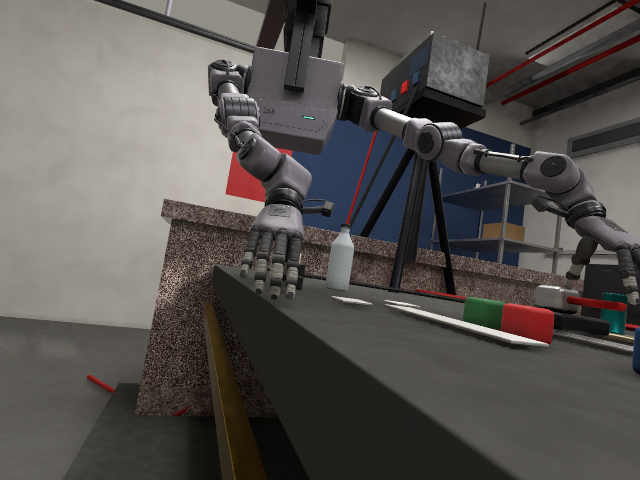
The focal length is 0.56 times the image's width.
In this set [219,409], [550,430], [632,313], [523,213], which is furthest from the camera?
[523,213]

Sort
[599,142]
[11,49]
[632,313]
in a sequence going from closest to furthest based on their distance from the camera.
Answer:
[632,313]
[11,49]
[599,142]

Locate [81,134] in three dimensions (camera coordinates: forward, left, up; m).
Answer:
(3.771, 2.460, 1.088)

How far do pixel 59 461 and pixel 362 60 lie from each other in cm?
496.4

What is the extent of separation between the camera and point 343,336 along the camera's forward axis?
0.326 meters

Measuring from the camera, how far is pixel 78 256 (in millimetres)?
3731

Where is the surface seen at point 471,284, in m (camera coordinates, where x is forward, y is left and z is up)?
(2.489, -1.032, -0.303)

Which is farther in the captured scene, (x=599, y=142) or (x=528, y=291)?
(x=599, y=142)

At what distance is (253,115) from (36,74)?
410.5cm

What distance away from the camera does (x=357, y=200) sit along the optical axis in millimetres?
4759

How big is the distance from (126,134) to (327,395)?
436.8 centimetres

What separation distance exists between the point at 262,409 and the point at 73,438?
87.1 cm

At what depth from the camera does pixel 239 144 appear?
2.190ft

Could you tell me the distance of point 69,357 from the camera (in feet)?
8.734

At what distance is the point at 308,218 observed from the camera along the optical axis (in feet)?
14.883

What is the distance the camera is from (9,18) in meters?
3.599

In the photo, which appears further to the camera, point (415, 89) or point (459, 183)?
point (459, 183)

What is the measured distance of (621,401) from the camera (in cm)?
24.2

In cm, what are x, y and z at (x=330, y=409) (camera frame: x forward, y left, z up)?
(25.7, -0.7, -11.9)

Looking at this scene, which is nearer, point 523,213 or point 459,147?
point 459,147

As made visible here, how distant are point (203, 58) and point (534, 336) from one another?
459.8 cm

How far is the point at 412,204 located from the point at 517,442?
2.018 meters

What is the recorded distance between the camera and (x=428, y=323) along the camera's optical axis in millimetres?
562
